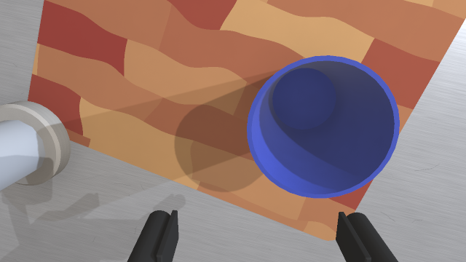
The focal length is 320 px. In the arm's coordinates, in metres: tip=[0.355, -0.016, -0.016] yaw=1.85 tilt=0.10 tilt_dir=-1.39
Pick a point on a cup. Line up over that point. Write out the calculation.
Cup: at (323, 126)
Where the gripper would land: (261, 164)
Gap right in the picture ≈ 0.055 m
Gap up in the picture ≈ 0.000 m
Picture right, in the arm's axes = (cos(yaw), sin(yaw)) = (cos(1.85), sin(1.85)) = (-0.276, 0.961)
Picture up, in the arm's axes = (-sin(yaw), cos(yaw)) = (-0.961, -0.276)
Move = gap right * picture right + gap up * picture up = 0.055 * (-0.276, 0.961) + 0.000 * (-0.961, -0.276) = (-0.015, 0.053) m
New position = tip + move = (0.355, -0.016) + (-0.015, 0.053) = (0.340, 0.037) m
Distance to move = sqrt((-0.015)^2 + 0.053^2) = 0.055 m
Lined up already (within 0.02 m)? 0.055 >= 0.02, so no
